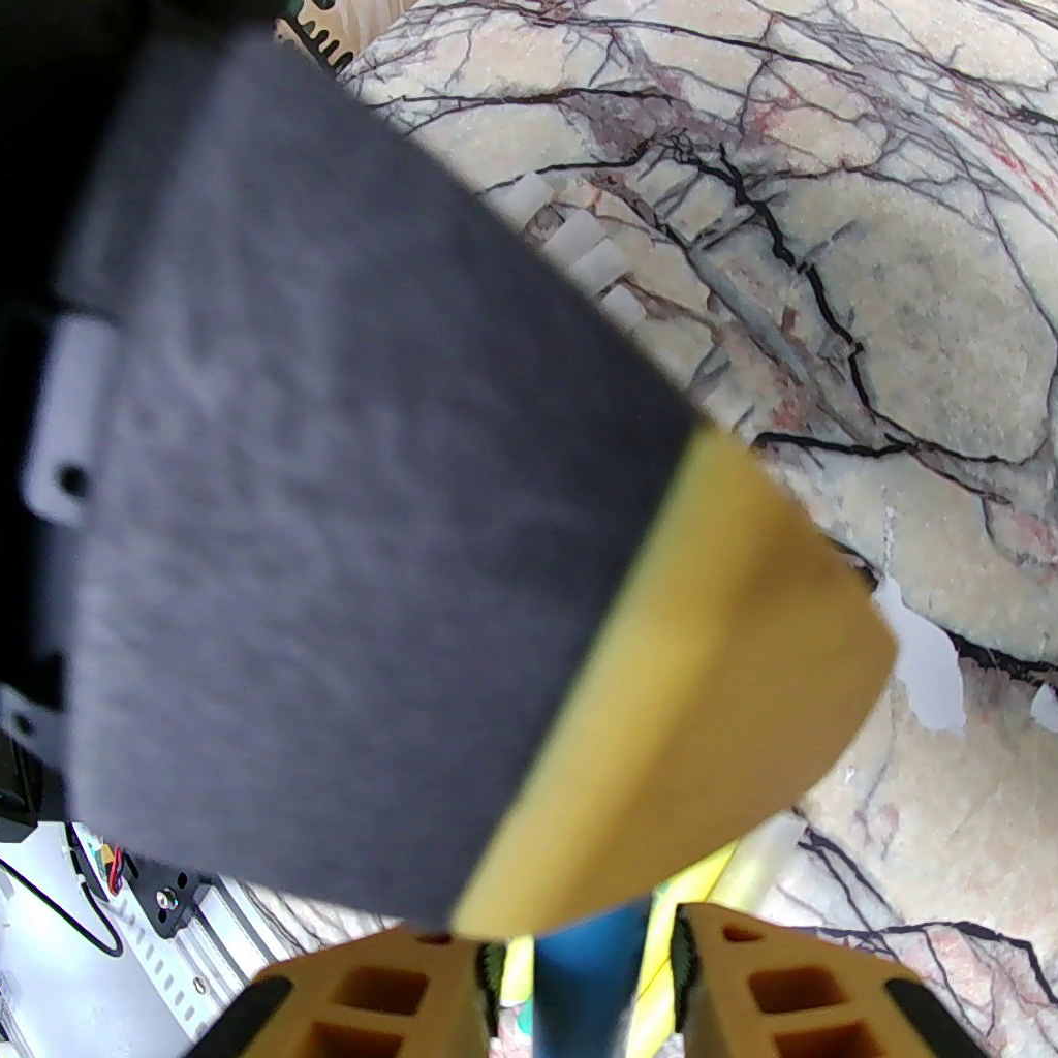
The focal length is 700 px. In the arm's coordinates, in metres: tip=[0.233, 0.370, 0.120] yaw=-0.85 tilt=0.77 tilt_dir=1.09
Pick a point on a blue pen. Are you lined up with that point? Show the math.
Blue pen: pixel (588, 994)
Where the gripper would land, going straight down: (607, 880)
Offset right in the picture ~ 0.000 m
Offset up in the picture ~ -0.015 m
Picture right, in the arm's axes = (cos(yaw), sin(yaw)) = (cos(-0.85), sin(-0.85)) = (0.660, -0.751)
Picture up, in the arm's axes = (-sin(yaw), cos(yaw)) = (0.751, 0.660)
Move = offset right * picture right + offset up * picture up = 0.000 * (0.660, -0.751) + (-0.015) * (0.751, 0.660) = (-0.011, -0.010) m
Target = tip + move = (0.233, 0.370) + (-0.011, -0.010) = (0.222, 0.360) m
Length of the move = sqrt((-0.011)**2 + (-0.010)**2) = 0.015 m
Lined up (within 0.02 m)? 0.015 < 0.02, so yes
